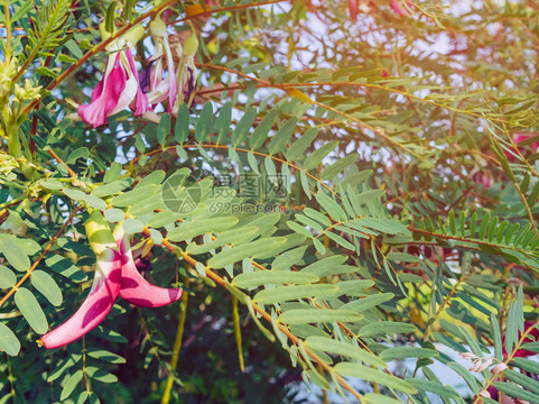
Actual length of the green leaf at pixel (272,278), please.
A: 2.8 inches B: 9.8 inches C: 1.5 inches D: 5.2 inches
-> C
